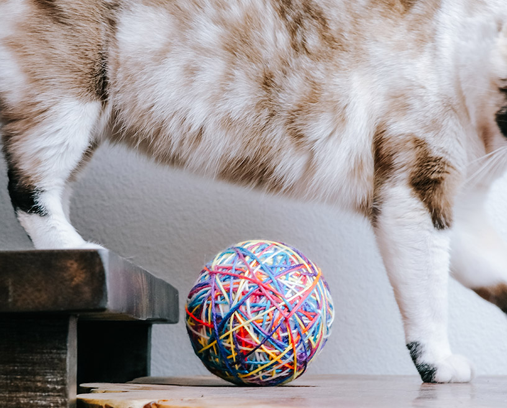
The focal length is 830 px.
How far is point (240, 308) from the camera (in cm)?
48.5
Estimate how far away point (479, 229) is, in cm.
67.9
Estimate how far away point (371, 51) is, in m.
0.62
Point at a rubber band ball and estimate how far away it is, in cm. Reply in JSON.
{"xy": [258, 314], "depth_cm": 48.4}
